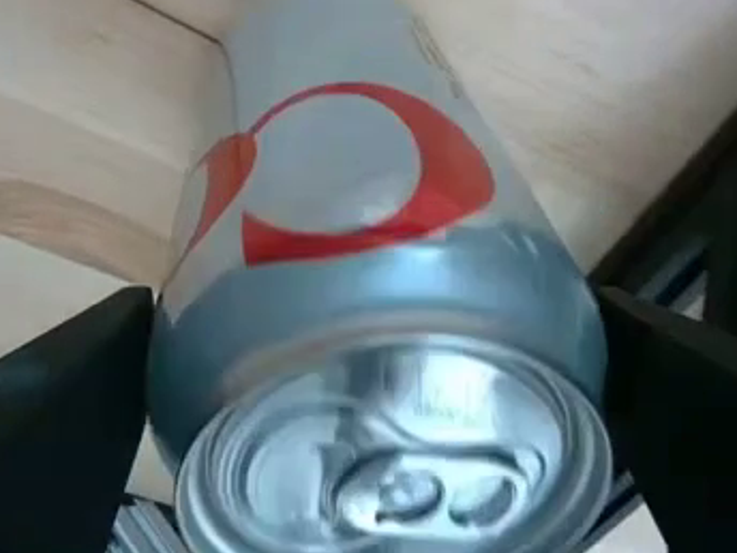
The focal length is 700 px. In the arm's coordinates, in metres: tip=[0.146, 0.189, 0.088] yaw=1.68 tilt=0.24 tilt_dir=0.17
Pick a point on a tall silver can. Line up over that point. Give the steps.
Tall silver can: pixel (380, 348)
Where the gripper would land: (388, 321)
Offset right in the picture ≈ -0.004 m
Offset up in the picture ≈ 0.022 m (measured parallel to the ground, though from here the point appears below the landing spot)
Picture right, in the arm's axes = (cos(yaw), sin(yaw)) = (cos(1.68), sin(1.68)) = (-0.109, 0.994)
Picture up, in the arm's axes = (-sin(yaw), cos(yaw)) = (-0.994, -0.109)
Move = offset right * picture right + offset up * picture up = -0.004 * (-0.109, 0.994) + 0.022 * (-0.994, -0.109) = (-0.021, -0.006) m
New position = tip + move = (0.146, 0.189) + (-0.021, -0.006) = (0.125, 0.183) m
Distance to move = sqrt((-0.021)^2 + (-0.006)^2) = 0.022 m
Lined up to begin with (within 0.02 m)? 0.022 >= 0.02, so no
